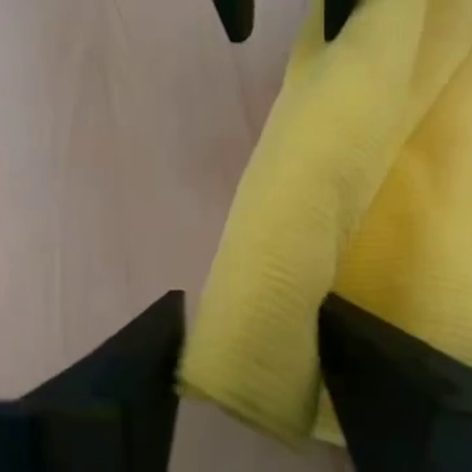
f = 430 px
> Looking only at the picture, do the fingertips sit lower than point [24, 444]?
no
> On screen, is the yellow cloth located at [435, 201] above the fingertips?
yes
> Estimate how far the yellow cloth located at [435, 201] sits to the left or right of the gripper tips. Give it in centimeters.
4.9 cm right
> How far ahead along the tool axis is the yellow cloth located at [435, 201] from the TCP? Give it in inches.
0.6 in
